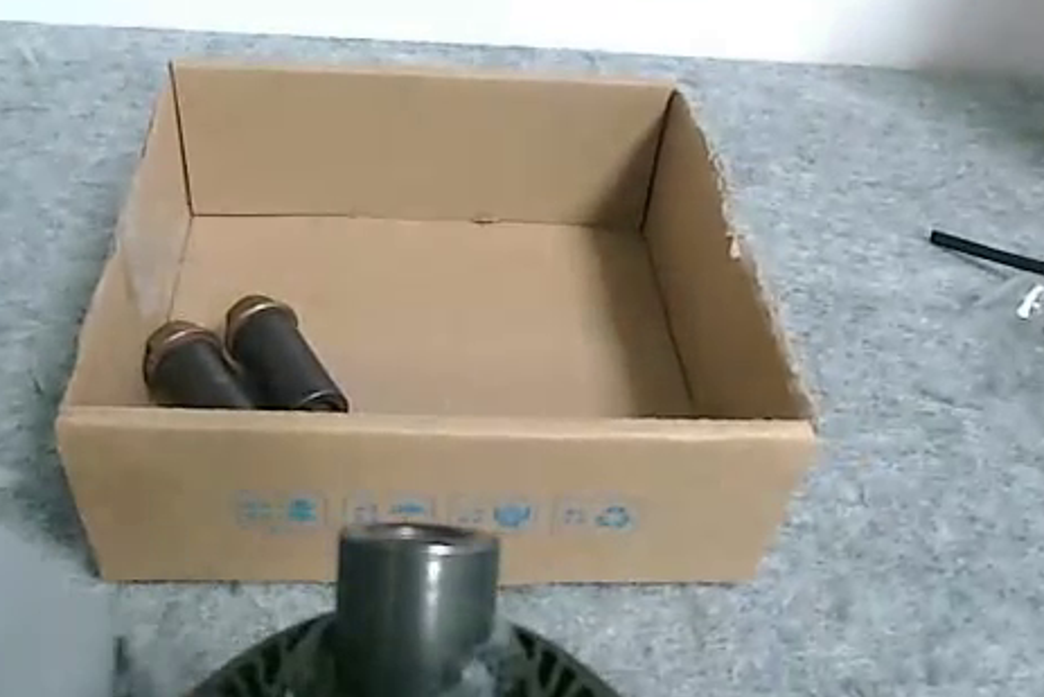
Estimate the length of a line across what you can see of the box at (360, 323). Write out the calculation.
True size ≈ 15.3 cm
Edge pixels: (85, 320), (777, 328)
Apparent size = √((777 - 85)² + (328 - 320)²) = 692 px
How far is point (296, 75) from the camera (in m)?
0.29
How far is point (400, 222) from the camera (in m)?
0.33
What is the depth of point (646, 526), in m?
0.22
